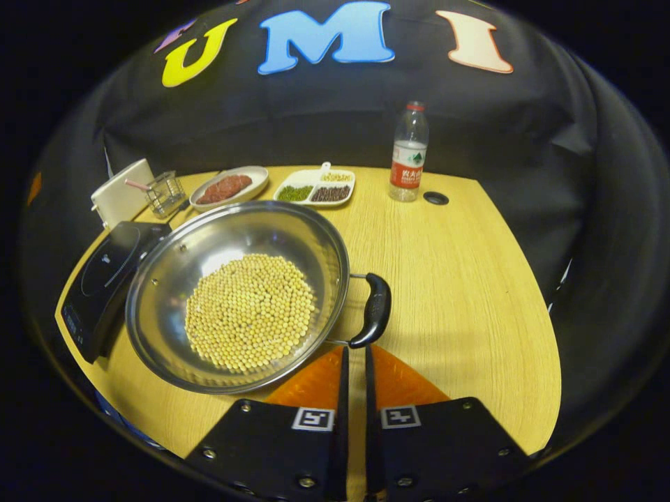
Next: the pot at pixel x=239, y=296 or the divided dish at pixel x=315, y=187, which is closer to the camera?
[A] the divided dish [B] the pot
B
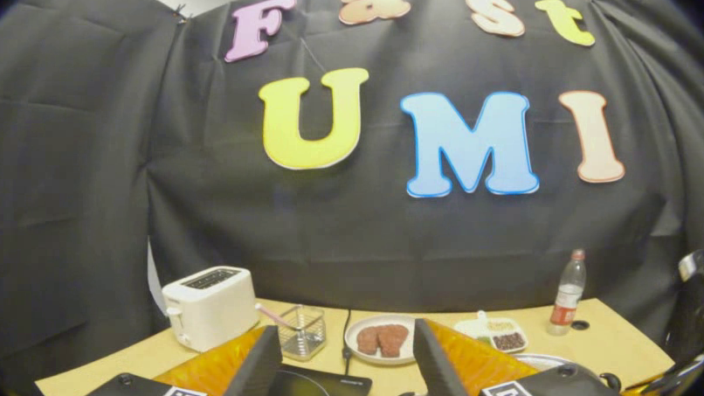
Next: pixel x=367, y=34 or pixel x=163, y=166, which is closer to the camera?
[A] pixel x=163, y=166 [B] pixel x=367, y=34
B
